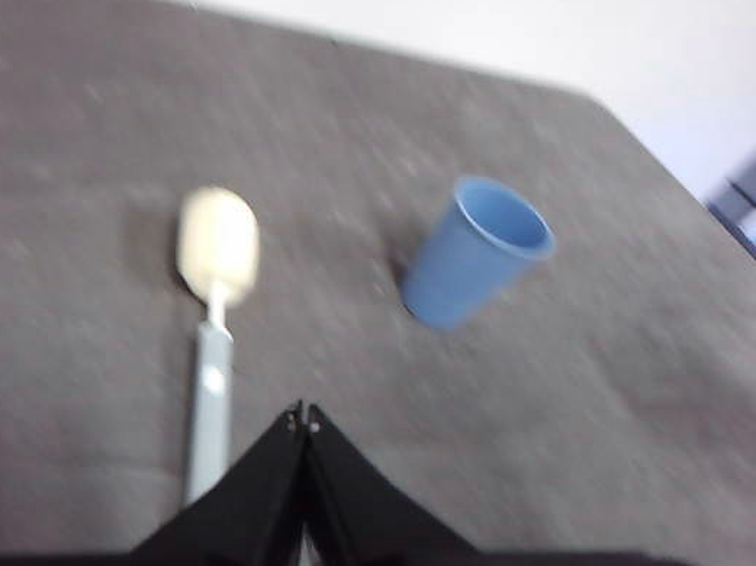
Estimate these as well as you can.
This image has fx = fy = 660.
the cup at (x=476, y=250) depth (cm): 47.1
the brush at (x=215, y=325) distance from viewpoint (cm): 42.7
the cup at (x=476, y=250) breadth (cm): 7.0
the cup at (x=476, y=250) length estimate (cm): 12.5
